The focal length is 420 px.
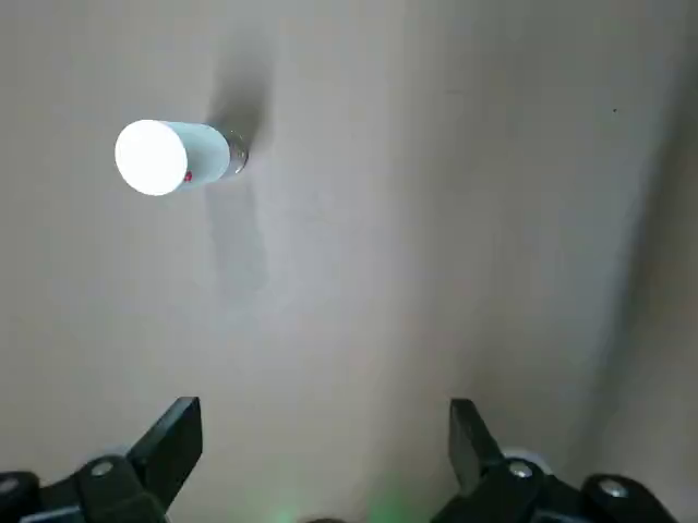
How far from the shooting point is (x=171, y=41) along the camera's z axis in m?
0.47

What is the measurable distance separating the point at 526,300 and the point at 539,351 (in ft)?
0.26

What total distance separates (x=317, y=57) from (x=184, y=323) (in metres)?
0.38

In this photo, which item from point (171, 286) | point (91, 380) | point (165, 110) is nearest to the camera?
point (165, 110)

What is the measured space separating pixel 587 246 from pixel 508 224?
0.10 meters

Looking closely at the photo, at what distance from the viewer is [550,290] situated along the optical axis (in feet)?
1.78

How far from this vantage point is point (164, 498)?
122mm

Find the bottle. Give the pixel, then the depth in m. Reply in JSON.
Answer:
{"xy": [180, 155], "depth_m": 0.337}

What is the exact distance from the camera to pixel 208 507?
66.6 cm

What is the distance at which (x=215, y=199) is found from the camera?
0.52 m

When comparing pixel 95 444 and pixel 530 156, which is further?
pixel 95 444

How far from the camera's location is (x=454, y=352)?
0.57 metres

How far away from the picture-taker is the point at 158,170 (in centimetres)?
34.1

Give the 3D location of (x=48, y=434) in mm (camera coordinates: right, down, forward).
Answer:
(-458, 253, 635)

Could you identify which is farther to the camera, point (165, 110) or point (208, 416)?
point (208, 416)

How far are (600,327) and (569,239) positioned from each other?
5.22 inches

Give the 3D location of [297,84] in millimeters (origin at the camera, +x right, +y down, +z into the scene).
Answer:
(-61, -210, 483)

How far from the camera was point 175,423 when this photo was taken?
0.12 metres
